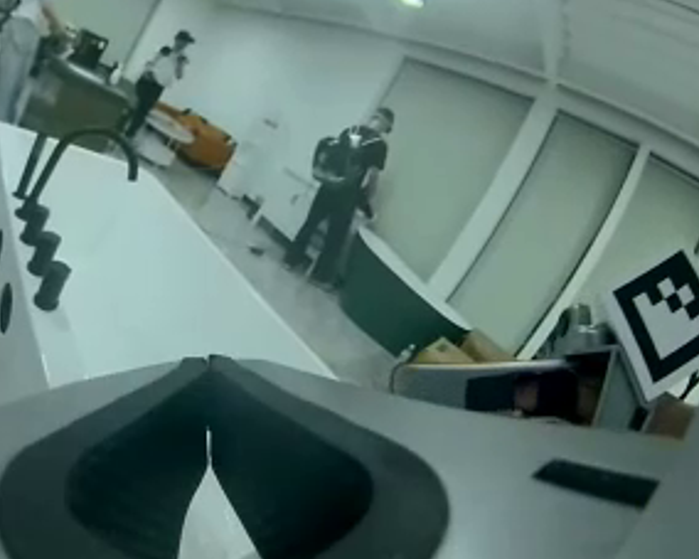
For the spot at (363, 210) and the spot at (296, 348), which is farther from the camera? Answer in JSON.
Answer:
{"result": "spot at (363, 210)"}
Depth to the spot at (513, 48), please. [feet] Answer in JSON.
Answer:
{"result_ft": 10.4}
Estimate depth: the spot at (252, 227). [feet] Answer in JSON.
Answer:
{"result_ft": 12.7}
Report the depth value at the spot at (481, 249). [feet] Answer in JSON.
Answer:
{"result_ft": 12.1}
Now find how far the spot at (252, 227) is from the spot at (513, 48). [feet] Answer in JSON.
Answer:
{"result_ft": 10.2}
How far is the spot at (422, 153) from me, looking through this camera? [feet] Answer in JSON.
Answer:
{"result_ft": 12.8}
